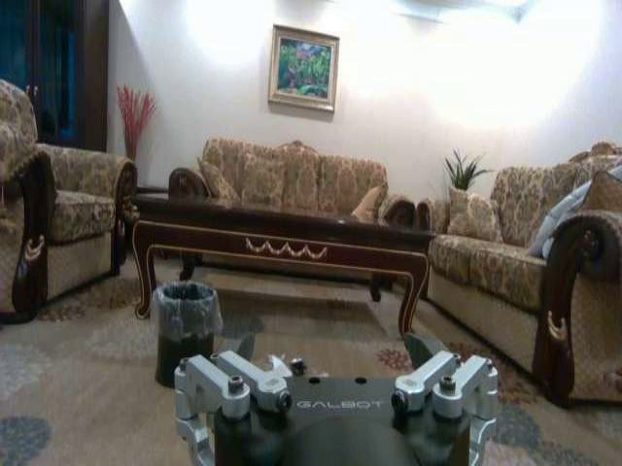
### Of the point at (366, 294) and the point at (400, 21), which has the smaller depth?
the point at (366, 294)

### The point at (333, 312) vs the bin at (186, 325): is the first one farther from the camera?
yep

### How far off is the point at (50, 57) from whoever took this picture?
3.07 m

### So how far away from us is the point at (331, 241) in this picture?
1.75 m

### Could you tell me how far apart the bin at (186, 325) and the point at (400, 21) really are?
3.59 m

